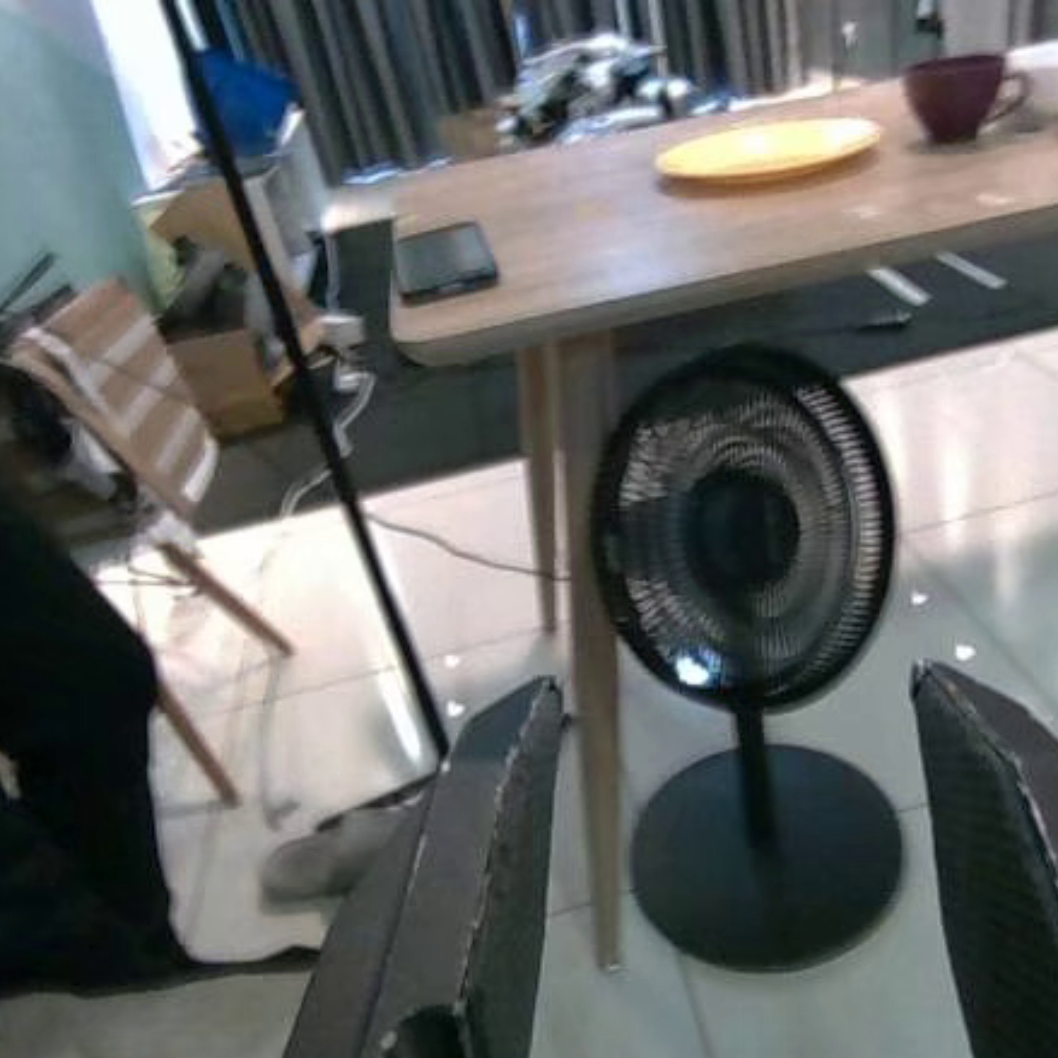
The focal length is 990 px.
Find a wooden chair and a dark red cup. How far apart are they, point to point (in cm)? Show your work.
Wooden chair: at (143, 459), depth ~ 111.2 cm
Dark red cup: at (960, 95), depth ~ 84.8 cm
Offset across the image ~ 88.7 cm
Depth offset = 111.2 - 84.8 = 26.4 cm
Straight-line distance = sqrt(offset across the image**2 + depth offset**2) = sqrt(88.7**2 + 26.4**2) = 92.5 cm
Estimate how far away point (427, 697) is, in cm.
108.7
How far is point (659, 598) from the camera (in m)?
0.805
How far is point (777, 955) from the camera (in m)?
0.971
